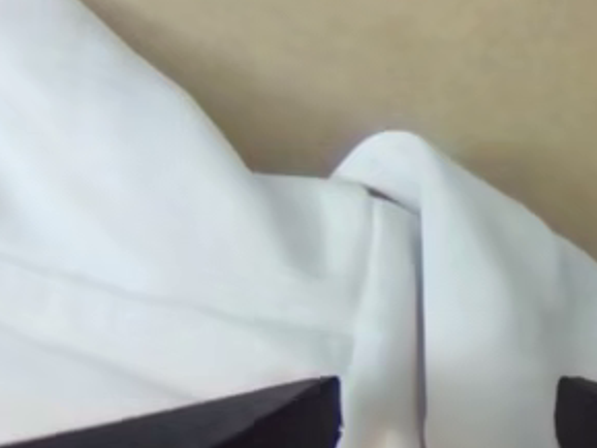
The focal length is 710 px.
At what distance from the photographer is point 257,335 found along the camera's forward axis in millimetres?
136

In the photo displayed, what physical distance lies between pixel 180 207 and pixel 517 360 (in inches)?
2.87

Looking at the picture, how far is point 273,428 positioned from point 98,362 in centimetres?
8.7

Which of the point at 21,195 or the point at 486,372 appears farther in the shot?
the point at 21,195

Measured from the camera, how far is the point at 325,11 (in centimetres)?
20.4

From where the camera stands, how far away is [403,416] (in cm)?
12.3

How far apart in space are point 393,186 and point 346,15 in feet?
0.281

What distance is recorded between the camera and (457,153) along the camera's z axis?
0.606ft

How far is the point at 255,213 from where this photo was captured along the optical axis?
0.454ft

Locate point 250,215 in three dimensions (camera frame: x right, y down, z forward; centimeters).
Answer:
(-0.9, -0.2, 13.9)

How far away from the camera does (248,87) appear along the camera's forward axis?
0.202m

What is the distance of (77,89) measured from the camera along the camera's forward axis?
17.3cm

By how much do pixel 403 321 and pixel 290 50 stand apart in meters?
0.105

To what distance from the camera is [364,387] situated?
12.3 centimetres

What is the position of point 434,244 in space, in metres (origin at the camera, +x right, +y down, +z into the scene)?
(0.024, 0.004, 0.126)

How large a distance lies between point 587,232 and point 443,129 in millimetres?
48

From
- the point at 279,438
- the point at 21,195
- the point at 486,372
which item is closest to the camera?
the point at 279,438

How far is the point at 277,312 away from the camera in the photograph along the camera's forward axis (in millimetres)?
135

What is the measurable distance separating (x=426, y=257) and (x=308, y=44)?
0.098 metres

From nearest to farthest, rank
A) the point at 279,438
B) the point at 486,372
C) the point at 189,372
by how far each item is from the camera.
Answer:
the point at 279,438 → the point at 486,372 → the point at 189,372

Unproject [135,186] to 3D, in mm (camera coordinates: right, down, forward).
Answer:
(-35, -8, 150)

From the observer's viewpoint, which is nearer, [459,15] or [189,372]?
[189,372]
